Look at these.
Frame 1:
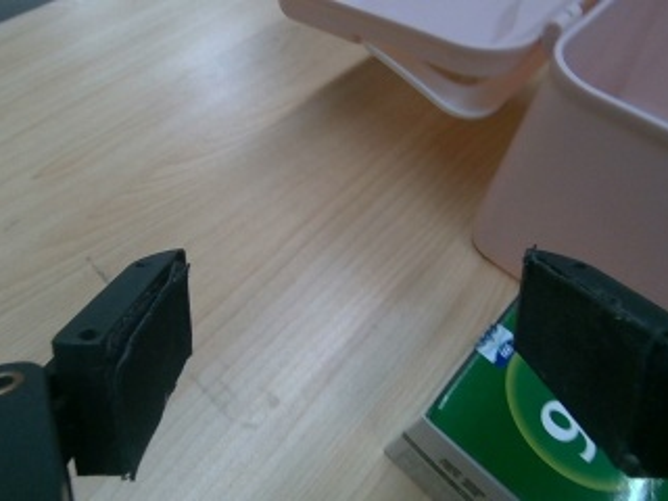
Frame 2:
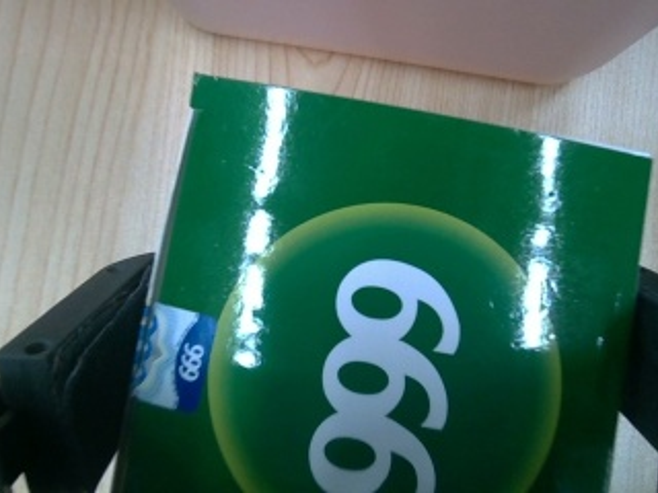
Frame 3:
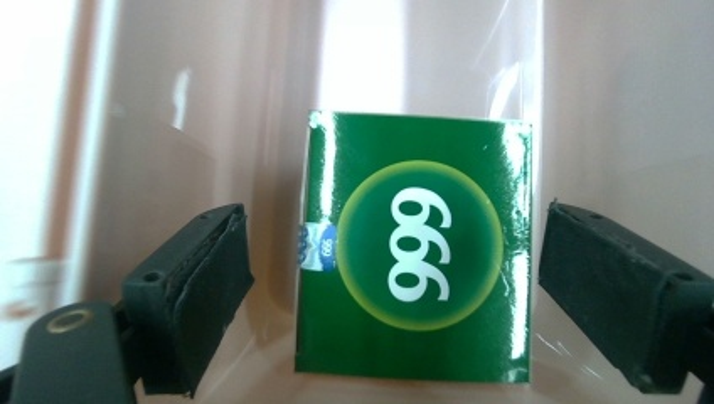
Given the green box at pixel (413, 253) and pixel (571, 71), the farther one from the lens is pixel (571, 71).
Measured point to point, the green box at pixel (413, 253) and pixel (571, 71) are 15cm apart.
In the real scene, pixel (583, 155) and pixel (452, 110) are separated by 7cm, point to point.
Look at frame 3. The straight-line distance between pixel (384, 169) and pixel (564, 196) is 12cm.
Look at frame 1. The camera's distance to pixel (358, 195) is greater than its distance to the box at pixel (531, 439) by 15cm.
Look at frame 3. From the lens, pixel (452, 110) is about 20cm away.
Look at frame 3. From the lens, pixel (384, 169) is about 12cm away.
